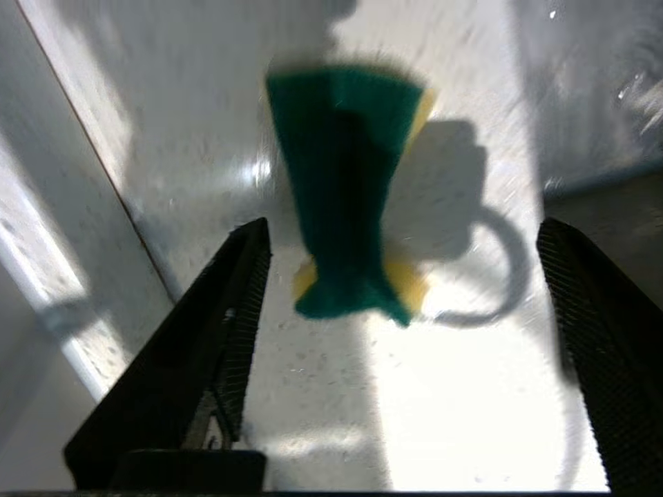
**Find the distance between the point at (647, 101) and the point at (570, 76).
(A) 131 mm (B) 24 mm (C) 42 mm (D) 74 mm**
D

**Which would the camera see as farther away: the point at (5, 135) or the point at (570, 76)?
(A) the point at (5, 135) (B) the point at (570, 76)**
B

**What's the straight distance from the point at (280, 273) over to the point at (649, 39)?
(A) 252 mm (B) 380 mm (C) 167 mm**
B

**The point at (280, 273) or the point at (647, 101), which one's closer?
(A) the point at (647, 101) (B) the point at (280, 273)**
B

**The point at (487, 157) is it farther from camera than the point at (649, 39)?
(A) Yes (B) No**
B

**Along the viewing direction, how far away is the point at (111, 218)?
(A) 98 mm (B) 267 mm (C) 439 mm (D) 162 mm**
D

